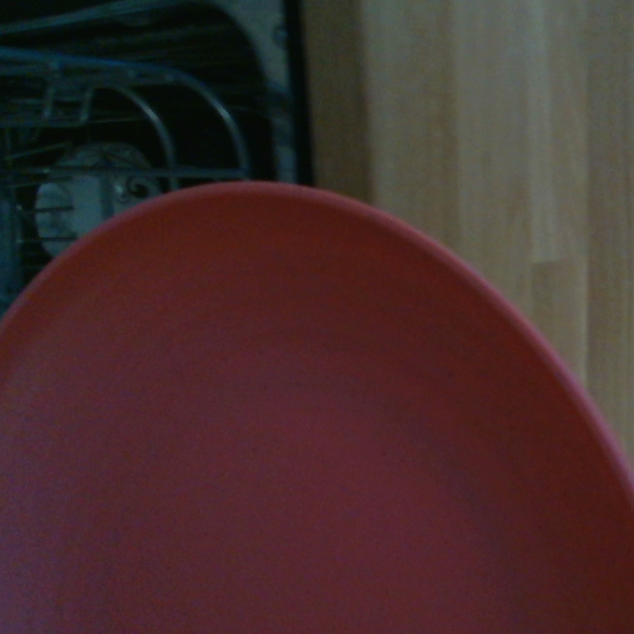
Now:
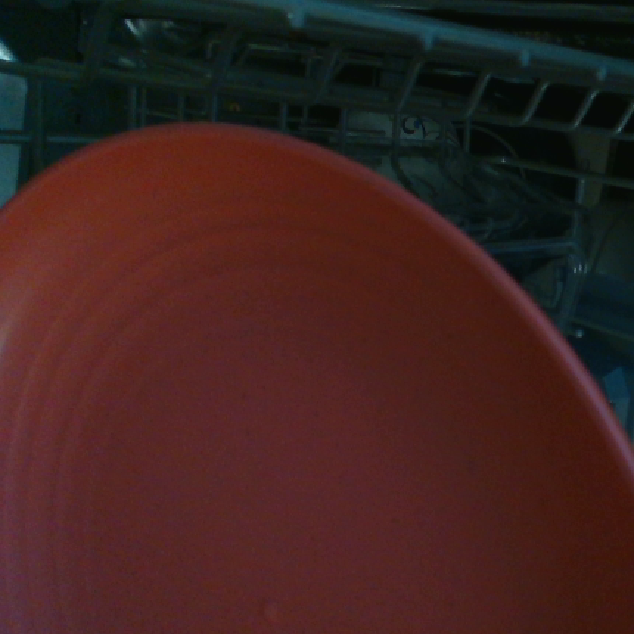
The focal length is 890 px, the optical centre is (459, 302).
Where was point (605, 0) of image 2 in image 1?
[62, 7]
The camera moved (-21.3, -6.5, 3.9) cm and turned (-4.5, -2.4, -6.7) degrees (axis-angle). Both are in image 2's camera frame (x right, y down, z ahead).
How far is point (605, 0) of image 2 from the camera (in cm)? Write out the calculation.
Match in image 1: (62, 7)
Lens distortion: small
With the camera's turn undone = (62, 7) rotated by (4.5, 2.4, 6.7) degrees = (136, -110)
Shift in x = 136 - 605 = -469 px
Pixels from centre = 136 - 459 = -323 px
Depth = (focal length × move right - pixels from centre × move ahead) / shift = (890 × (-21.3) - (-323) × 3.9) / (-469) = (-18957 - (-1259.7)) / (-469) = -17697.3 / (-469) = 37.7 cm
